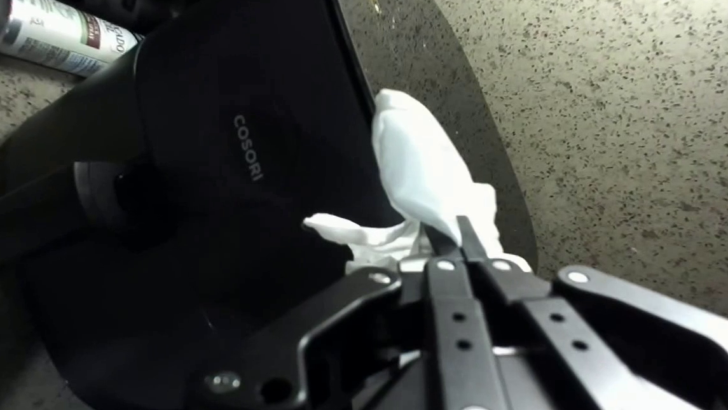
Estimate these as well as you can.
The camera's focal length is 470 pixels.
<question>distance from camera to the tissue, in centimetres? Round it. Answer in JSON.</question>
<answer>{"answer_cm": 15}</answer>
<question>At which pixel can you see a can, and how far away, in centimetres? Answer in JSON.</question>
<answer>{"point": [59, 32], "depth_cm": 37}</answer>
<question>How far apart, point to point, are point <566, 330> and the fryer at <241, 226>, in centimetres? Round it. Answer in JSON.</question>
<answer>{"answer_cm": 18}</answer>
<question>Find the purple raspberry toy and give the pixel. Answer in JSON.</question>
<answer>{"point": null}</answer>
